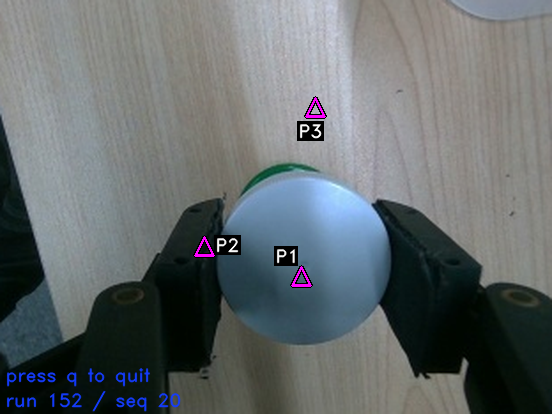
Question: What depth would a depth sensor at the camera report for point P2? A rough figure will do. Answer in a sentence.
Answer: The camera is 80 mm from point P2.

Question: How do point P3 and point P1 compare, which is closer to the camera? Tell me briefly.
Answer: Should be point P1.

